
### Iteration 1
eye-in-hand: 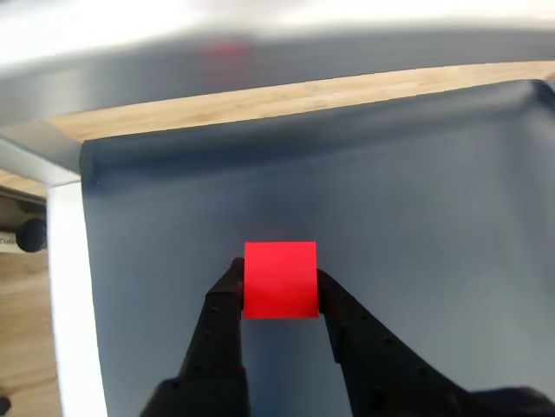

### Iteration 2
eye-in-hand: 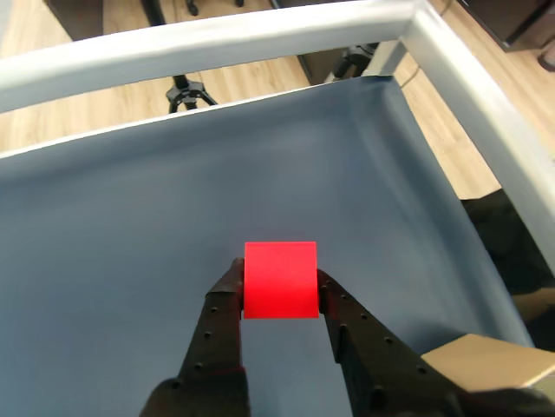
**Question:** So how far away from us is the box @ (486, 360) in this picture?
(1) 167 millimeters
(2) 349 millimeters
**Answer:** 1

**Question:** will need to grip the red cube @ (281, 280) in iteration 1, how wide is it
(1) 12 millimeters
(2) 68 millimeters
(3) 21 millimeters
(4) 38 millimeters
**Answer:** 4

